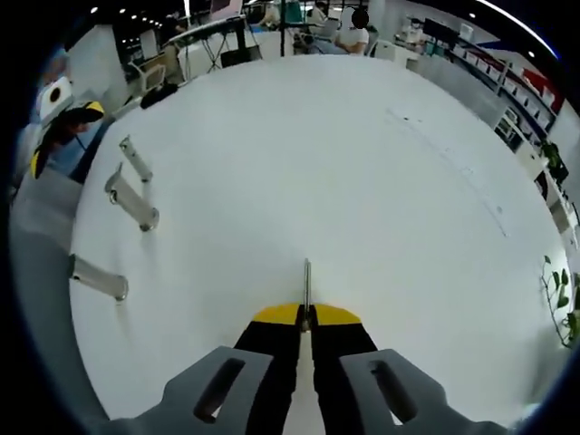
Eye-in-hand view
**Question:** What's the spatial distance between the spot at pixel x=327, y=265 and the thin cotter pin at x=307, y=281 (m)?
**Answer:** About 0.020 m.

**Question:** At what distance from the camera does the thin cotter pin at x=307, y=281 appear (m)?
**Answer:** About 0.129 m.

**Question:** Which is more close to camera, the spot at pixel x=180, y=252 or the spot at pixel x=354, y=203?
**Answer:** The spot at pixel x=180, y=252.

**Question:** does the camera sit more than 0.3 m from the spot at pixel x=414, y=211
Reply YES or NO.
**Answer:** NO.

